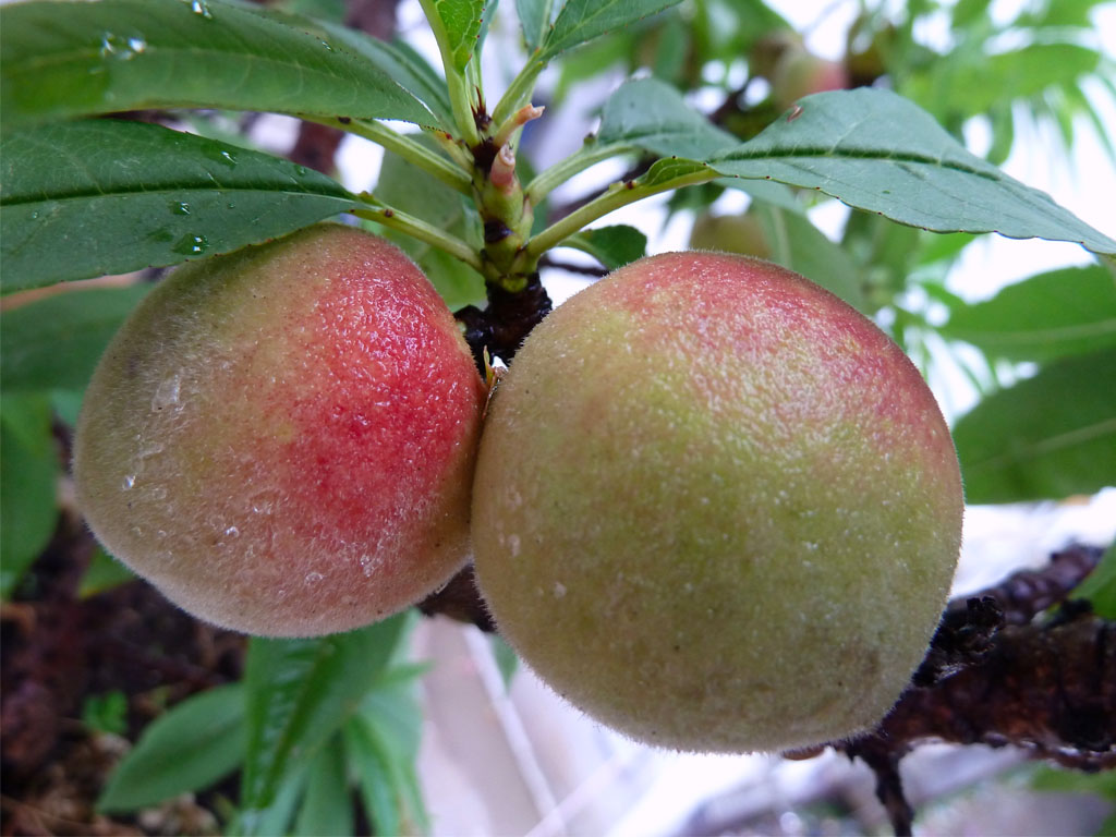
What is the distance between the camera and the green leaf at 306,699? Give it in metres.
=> Around 0.16 m
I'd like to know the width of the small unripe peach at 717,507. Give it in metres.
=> Around 0.05 m
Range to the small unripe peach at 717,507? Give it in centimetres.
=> Around 10 cm
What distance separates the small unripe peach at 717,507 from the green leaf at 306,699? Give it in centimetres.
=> Around 9 cm
